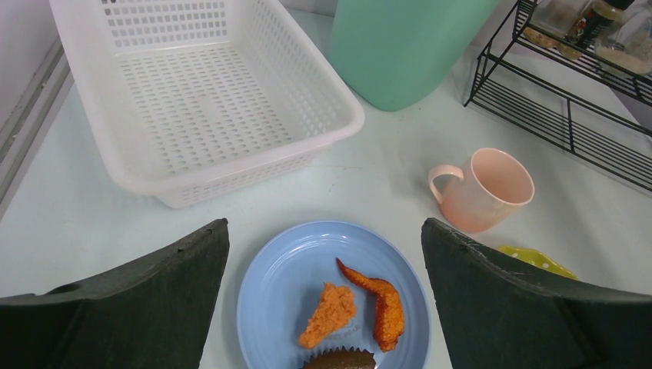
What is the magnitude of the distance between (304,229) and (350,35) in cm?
31.2

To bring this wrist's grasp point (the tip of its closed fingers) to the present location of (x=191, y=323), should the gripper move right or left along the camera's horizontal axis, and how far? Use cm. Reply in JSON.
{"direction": "left", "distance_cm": 4.3}

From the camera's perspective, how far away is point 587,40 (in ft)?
1.60

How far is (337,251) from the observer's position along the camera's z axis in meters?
0.39

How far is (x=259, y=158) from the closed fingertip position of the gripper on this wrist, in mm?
185

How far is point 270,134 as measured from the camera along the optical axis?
0.46 metres

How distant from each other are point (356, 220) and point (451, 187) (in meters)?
0.13

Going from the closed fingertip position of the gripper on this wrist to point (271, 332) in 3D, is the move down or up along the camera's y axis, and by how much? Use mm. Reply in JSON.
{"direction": "down", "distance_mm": 124}

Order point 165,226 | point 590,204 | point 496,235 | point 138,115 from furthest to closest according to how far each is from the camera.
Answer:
1. point 590,204
2. point 496,235
3. point 138,115
4. point 165,226

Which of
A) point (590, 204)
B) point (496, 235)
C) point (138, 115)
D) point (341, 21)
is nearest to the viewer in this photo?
point (138, 115)

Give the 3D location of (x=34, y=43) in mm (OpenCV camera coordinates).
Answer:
(-425, -205, 474)

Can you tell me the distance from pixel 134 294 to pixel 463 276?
0.304 feet

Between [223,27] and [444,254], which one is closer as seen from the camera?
[444,254]

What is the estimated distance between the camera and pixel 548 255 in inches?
18.40

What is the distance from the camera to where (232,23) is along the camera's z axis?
532mm

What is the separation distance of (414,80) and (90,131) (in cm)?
44.2

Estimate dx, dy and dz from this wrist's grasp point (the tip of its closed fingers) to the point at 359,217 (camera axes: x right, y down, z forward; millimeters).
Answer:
(42, 22, 277)

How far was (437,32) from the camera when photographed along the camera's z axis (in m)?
0.43

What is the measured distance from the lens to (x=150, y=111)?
436mm

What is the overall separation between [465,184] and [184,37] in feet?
1.52

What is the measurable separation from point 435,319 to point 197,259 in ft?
1.10

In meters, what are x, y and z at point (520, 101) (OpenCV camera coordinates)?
(0.395, -0.173, 0.677)

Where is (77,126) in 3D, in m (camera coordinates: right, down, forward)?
(-0.308, -0.072, 0.401)

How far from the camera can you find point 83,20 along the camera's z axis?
0.41m

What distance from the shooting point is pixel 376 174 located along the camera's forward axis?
18.69 inches

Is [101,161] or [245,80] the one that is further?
[245,80]

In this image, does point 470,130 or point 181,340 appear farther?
point 470,130
